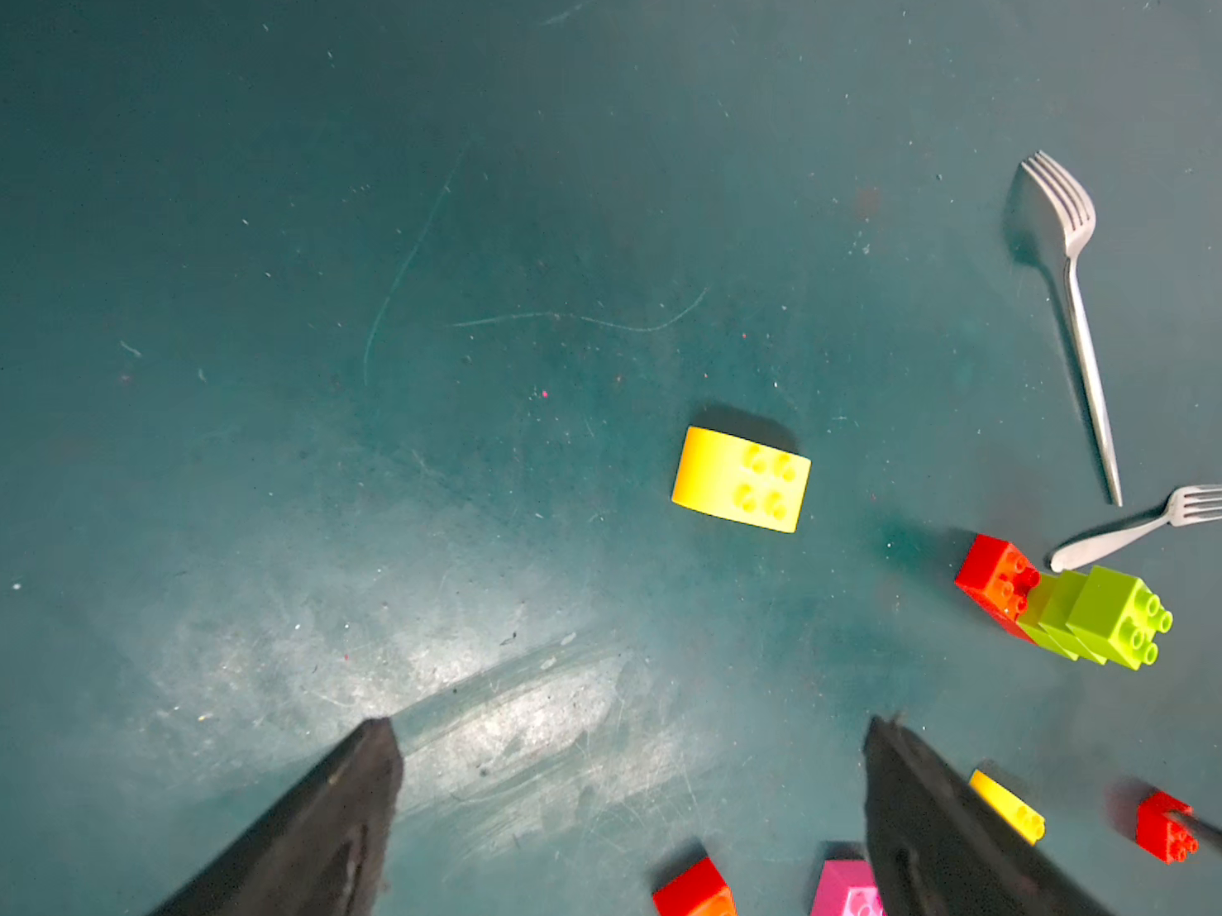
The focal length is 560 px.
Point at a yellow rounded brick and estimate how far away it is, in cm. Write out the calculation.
Location: (741, 478)
Edge pixels: (680, 464), (803, 495)
Apparent size = √((803 - 680)² + (495 - 464)²) = 127 px
Physical size ≈ 5.7 cm
Depth = focal length × physical size / apparent size = 560 × 5.7 / 127 = 25.1 cm
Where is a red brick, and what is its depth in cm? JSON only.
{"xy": [996, 577], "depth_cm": 30.4}
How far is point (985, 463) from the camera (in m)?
0.321
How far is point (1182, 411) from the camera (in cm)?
39.9
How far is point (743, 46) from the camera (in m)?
0.236
